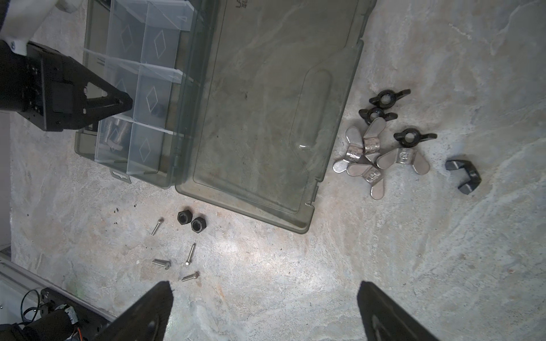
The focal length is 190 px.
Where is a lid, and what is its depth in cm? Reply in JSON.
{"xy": [260, 131], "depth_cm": 27.8}
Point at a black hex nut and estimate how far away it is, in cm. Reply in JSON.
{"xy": [184, 217], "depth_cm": 32.6}
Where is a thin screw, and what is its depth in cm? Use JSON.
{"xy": [163, 263], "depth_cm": 35.1}
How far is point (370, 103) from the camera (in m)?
0.233
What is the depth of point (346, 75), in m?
0.238
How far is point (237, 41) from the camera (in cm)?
27.7
